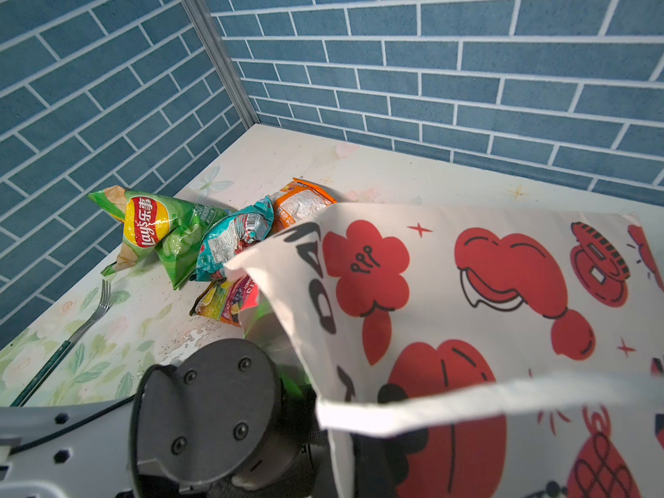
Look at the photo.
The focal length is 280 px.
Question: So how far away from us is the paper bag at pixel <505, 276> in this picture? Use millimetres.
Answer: 146 millimetres.

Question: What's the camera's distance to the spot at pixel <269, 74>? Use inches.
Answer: Around 26.2 inches.

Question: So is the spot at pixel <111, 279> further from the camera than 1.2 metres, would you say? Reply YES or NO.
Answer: NO.

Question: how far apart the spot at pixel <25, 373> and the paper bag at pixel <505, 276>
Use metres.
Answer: Around 0.688 metres, point to point.

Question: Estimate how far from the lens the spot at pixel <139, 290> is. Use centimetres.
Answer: The depth is 51.5 centimetres.

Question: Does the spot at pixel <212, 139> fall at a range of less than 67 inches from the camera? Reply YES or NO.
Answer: YES.

